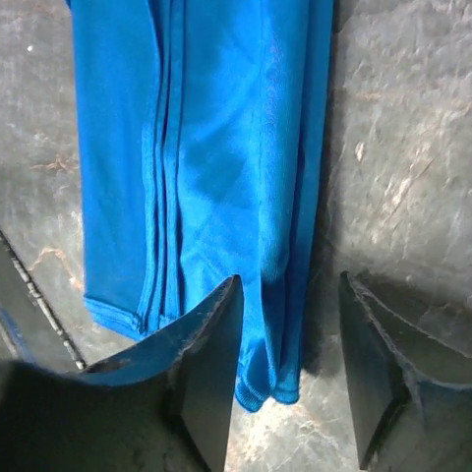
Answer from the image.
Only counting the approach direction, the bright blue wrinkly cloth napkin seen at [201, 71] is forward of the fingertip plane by 9 centimeters.
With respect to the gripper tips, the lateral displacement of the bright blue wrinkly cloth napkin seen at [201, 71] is 4 centimeters to the left.
